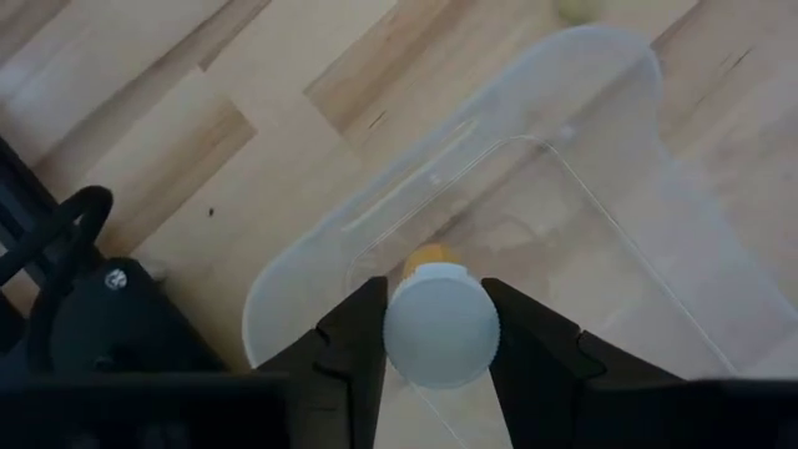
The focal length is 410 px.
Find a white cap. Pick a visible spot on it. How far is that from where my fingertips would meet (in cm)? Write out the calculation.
Where the fingertips would meet: pixel (438, 299), depth ≈ 11.0 cm
White cap: pixel (442, 317), depth ≈ 9.1 cm
Forward = object depth - fingertip depth = 9.1 - 11.0 = -1.9 cm
Right of the fingertips ≈ -0.1 cm
Down from the fingertips ≈ 0.1 cm
Straight-line distance = √(forward² + right² + down²) = √((-1.9)² + (-0.1)² + 0.1²) = 1.9 cm
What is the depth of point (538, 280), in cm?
19.1
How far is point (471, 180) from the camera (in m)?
0.191
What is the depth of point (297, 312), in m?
0.198
